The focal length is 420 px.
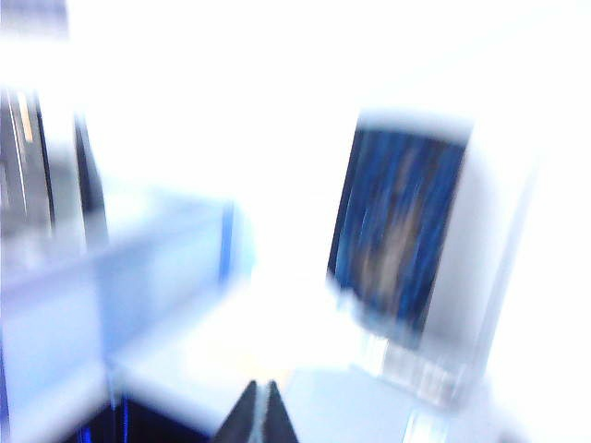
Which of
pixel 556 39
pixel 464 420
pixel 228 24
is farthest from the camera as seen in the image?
pixel 228 24

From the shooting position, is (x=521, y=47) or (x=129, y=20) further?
(x=129, y=20)

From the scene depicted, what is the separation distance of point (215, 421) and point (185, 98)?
0.817m

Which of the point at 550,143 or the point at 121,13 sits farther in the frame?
the point at 121,13

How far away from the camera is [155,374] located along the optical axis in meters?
0.537

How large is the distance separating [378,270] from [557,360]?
336mm

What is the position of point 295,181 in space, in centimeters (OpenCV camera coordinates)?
(-1.2, -9.3, 100.1)

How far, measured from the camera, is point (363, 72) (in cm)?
88.5

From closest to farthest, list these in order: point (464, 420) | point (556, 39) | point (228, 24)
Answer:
point (464, 420) → point (556, 39) → point (228, 24)

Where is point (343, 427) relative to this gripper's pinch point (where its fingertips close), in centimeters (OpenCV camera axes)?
(6.0, 20.7, 40.1)

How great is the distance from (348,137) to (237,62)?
0.320m

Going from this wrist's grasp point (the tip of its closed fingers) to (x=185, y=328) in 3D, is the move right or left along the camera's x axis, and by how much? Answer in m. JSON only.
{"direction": "left", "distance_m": 0.167}

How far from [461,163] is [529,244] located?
0.187m

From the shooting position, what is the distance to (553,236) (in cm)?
65.7

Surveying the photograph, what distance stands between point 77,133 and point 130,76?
1.404 feet

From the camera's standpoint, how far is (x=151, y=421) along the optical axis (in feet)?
1.695

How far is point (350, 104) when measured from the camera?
35.89 inches

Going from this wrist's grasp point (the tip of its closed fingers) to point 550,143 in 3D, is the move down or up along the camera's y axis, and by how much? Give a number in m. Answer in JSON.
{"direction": "up", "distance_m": 0.152}

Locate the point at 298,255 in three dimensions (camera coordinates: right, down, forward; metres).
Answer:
(-0.005, 0.087, 1.041)

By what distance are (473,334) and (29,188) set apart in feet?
3.933

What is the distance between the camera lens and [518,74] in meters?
0.783

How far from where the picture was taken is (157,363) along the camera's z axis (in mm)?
557

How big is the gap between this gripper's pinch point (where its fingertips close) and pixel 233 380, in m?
0.486

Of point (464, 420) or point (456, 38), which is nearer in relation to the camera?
point (464, 420)

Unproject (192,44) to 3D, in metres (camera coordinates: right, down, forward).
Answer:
(-0.262, -0.425, 1.020)

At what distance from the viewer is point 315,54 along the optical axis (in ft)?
2.999

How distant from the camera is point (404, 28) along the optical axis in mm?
835
